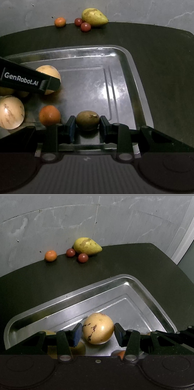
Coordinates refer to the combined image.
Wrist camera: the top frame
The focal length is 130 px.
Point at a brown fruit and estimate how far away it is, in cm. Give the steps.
Position in the image: (87, 120)
Opposite edges: (87, 110), (87, 131)
Size in pixels = 131 - 110 = 21 px
True size: about 2.3 cm
Depth = focal length * true size / size in pixels = 130 * 2.3 / 21 = 14.2 cm
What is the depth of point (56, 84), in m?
0.174
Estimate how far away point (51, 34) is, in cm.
31.3
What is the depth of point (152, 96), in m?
0.185
